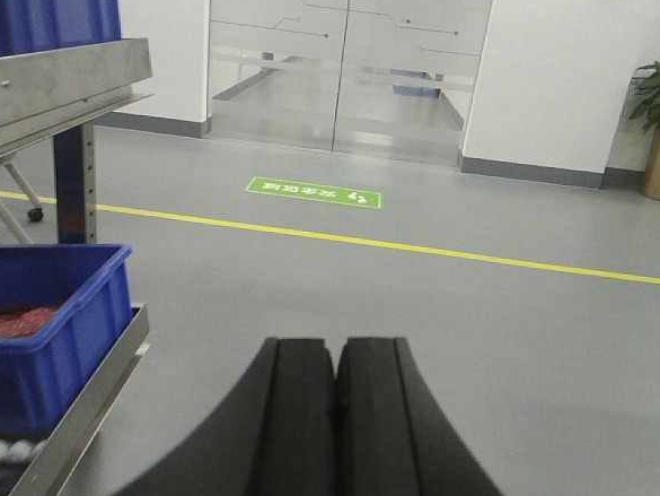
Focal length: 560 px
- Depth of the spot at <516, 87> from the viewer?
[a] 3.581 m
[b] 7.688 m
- [a] 3.581 m
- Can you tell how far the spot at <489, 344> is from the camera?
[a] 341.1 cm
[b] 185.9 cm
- [b] 185.9 cm
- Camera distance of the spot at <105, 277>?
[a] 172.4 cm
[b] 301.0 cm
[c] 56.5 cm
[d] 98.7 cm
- [d] 98.7 cm
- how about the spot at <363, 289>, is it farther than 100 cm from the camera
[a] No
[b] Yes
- [b] Yes
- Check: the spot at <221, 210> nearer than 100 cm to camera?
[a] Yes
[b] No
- [b] No
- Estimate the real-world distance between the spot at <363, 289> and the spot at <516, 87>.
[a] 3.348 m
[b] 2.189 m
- [b] 2.189 m
